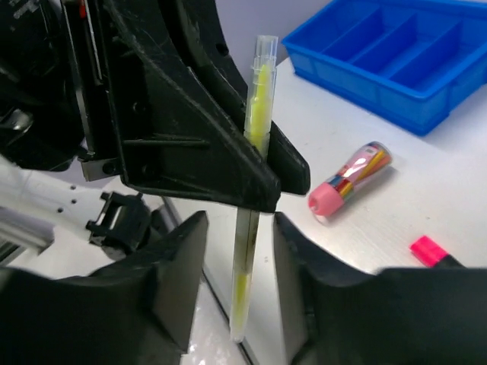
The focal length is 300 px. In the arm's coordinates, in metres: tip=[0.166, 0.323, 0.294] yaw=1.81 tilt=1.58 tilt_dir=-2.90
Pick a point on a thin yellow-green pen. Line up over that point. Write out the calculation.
Thin yellow-green pen: at (259, 100)
Going straight down, the gripper lands at: (238, 218)
Gap right in the image: about 0.035 m
Gap up in the image: about 0.012 m
Image right, in the arm's axes = (cos(yaw), sin(yaw)) = (cos(1.81), sin(1.81)) = (-0.237, 0.972)
Image up, in the arm's axes = (-sin(yaw), cos(yaw)) = (-0.972, -0.237)
Move = gap right * image right + gap up * image up = 0.035 * (-0.237, 0.972) + 0.012 * (-0.972, -0.237) = (-0.020, 0.031) m
Target = tip + move = (0.166, 0.323) + (-0.020, 0.031) = (0.146, 0.354) m
Length of the move = sqrt((-0.020)^2 + 0.031^2) = 0.037 m
Lined up before moving (within 0.02 m)? 0.037 >= 0.02, so no
